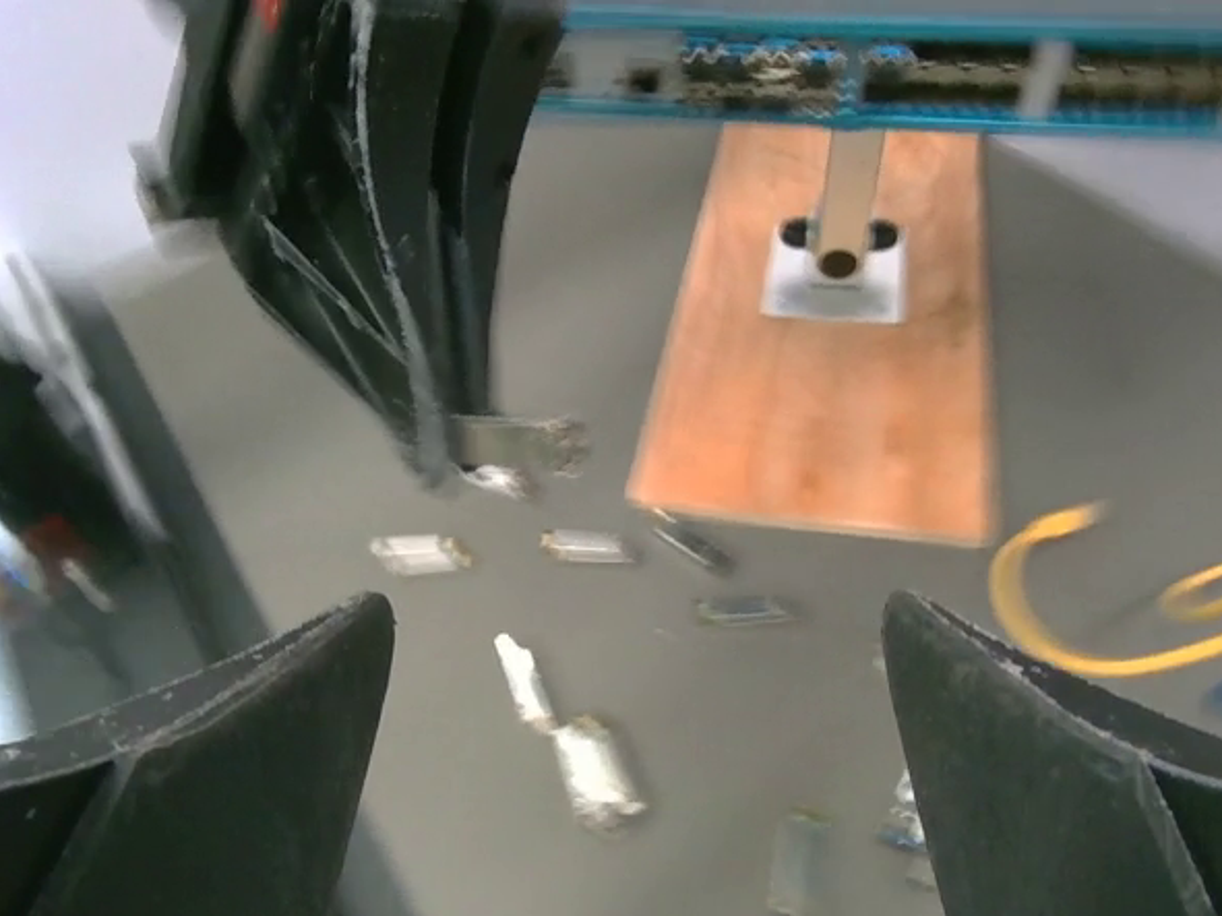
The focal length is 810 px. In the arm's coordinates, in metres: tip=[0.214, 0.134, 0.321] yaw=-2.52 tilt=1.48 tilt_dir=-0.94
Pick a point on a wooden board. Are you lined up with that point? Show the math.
Wooden board: pixel (823, 395)
Going straight down, the gripper lands at: (723, 894)
Offset right in the image ≈ 0.085 m
Offset up in the image ≈ 0.306 m
Image right, in the arm's axes = (cos(yaw), sin(yaw)) = (cos(-2.52), sin(-2.52)) = (-0.813, -0.582)
Image up, in the arm's axes = (-sin(yaw), cos(yaw)) = (0.582, -0.813)
Move = offset right * image right + offset up * image up = 0.085 * (-0.813, -0.582) + 0.306 * (0.582, -0.813) = (0.109, -0.298) m
Goal = tip + move = (0.214, 0.134) + (0.109, -0.298) = (0.323, -0.164) m
Length of the move = sqrt(0.109^2 + (-0.298)^2) = 0.317 m
Lined up (within 0.02 m)? 0.317 >= 0.02, so no
